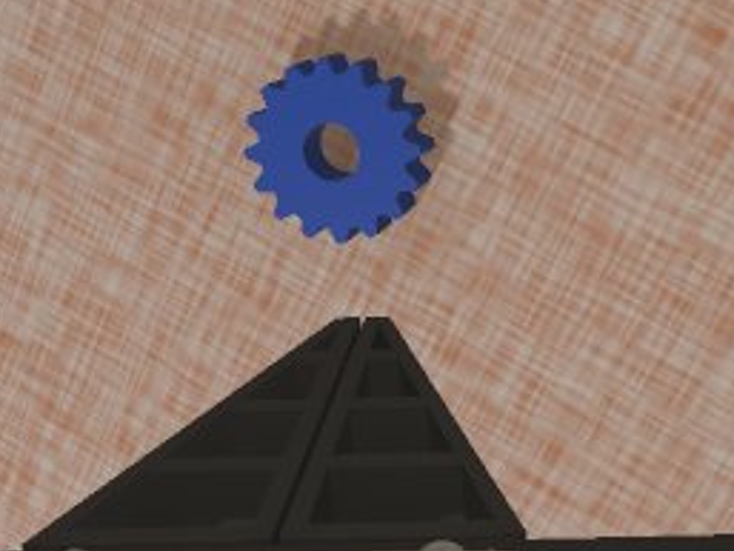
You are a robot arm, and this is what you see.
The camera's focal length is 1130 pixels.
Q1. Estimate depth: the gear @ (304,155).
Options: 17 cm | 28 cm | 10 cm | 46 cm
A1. 28 cm

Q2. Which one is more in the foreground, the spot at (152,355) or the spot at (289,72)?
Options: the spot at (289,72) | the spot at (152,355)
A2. the spot at (289,72)

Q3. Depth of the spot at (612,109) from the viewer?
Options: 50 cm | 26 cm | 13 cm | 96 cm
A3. 26 cm

